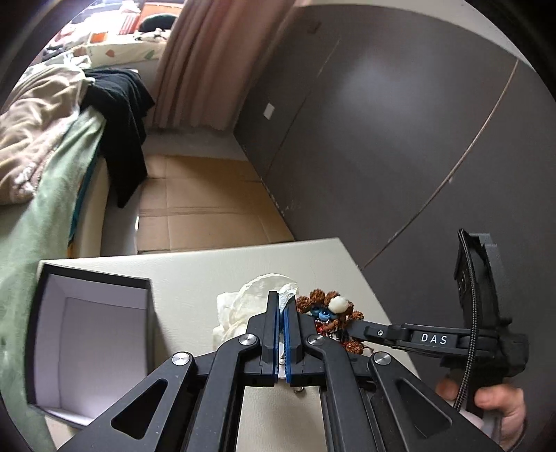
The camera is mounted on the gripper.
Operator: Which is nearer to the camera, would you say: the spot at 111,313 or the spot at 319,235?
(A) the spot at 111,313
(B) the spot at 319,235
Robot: A
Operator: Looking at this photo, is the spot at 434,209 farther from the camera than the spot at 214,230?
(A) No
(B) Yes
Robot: A
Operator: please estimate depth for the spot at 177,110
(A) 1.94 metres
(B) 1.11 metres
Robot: B
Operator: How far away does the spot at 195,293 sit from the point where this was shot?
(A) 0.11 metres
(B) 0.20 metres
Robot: B
